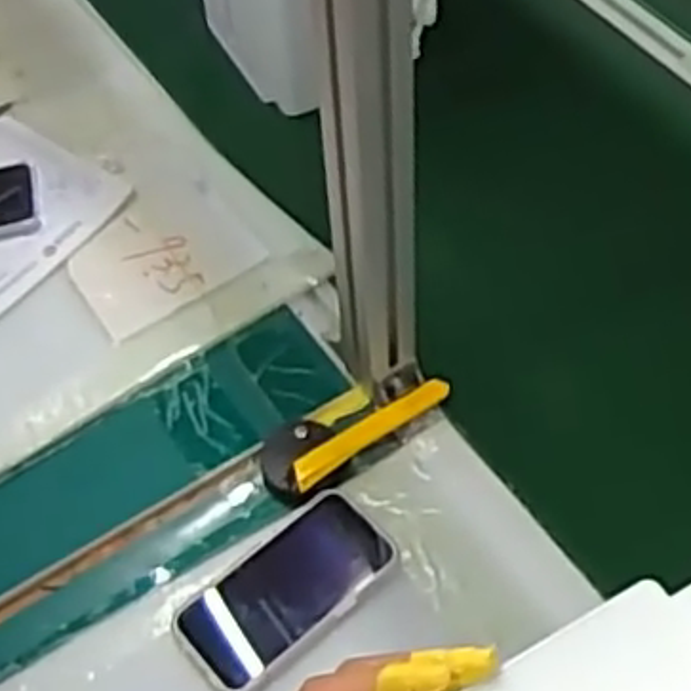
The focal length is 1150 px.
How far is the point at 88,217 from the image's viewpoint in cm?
98.8

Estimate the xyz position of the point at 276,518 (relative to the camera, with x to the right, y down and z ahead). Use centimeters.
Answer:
(-4.8, 12.2, 81.3)

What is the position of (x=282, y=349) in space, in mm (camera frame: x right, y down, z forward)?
(-50, 3, 913)

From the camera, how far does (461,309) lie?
99.0cm

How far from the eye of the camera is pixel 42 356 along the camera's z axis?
91.2 cm

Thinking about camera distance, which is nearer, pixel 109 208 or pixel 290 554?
pixel 290 554

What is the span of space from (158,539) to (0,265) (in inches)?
11.76

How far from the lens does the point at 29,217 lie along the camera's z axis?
39.09 inches

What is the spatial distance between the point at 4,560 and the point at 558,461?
0.448 metres

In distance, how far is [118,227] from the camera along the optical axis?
0.979m

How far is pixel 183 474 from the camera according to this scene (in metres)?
0.850

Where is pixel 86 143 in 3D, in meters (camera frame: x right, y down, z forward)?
(-0.235, -0.183, 1.048)

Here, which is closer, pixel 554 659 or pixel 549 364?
pixel 554 659

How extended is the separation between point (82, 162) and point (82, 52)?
18.0 centimetres

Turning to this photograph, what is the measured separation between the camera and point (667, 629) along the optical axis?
39.3 cm

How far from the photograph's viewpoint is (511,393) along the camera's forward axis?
973 millimetres

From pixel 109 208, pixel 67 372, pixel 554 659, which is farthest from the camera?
pixel 109 208

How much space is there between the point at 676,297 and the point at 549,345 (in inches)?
4.39

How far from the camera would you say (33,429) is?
2.856 ft

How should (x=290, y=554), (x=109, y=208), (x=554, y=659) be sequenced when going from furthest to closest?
(x=109, y=208)
(x=290, y=554)
(x=554, y=659)

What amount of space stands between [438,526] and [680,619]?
413mm

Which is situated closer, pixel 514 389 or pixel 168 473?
pixel 168 473

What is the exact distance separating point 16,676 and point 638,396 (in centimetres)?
52.8
